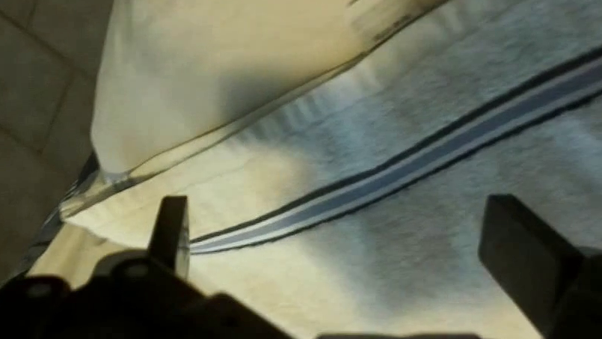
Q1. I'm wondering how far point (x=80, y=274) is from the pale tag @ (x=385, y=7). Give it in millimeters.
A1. roughly 313 millimeters

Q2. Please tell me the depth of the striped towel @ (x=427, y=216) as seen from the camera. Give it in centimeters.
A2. Its depth is about 25.1 centimeters.

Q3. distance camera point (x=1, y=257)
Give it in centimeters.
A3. Approximately 168.0 centimeters.

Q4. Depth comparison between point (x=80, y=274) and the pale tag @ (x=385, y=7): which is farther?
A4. The more distant is point (x=80, y=274).

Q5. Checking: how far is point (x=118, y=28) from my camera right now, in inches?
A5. 11.6 inches from the camera.

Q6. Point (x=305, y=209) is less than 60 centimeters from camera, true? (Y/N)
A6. Y

